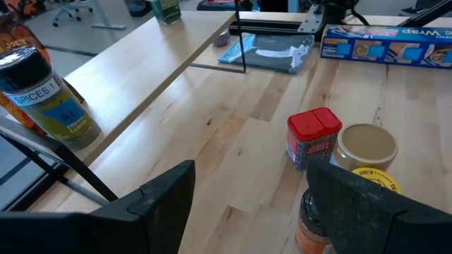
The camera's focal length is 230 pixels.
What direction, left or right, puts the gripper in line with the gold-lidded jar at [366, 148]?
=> Right
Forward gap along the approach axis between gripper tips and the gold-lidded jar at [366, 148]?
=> ~0.126 meters
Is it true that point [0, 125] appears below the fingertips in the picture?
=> No
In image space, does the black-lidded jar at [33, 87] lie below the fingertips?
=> No
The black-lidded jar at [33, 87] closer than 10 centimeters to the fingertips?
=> No
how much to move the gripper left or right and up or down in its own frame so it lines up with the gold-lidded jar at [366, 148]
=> 0.138 meters right, then 0.048 meters down
